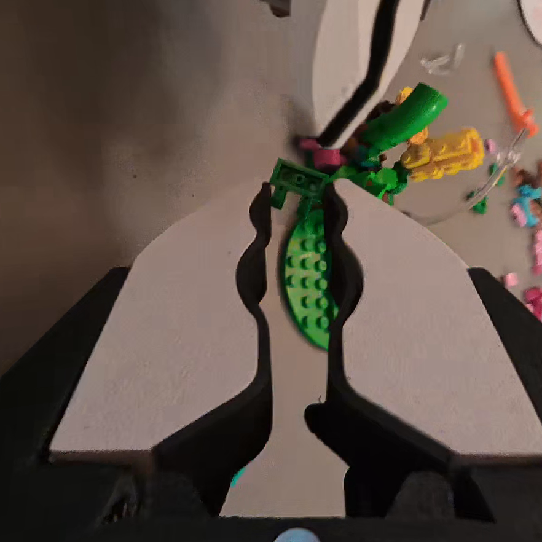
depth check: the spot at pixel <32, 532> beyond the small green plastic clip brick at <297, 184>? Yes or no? no
